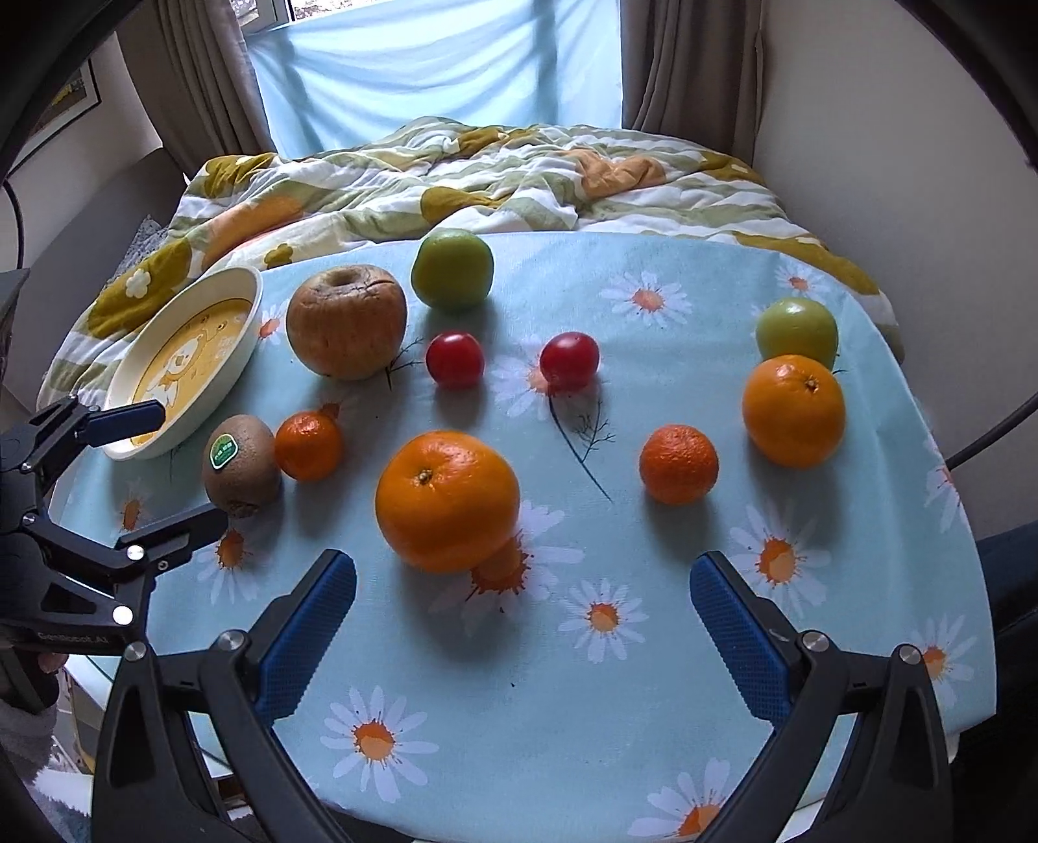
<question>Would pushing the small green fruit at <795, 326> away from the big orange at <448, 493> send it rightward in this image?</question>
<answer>yes</answer>
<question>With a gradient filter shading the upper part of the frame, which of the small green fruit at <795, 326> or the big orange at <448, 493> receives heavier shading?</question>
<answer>the small green fruit</answer>
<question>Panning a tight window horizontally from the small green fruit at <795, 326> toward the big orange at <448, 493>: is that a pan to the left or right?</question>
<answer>left</answer>
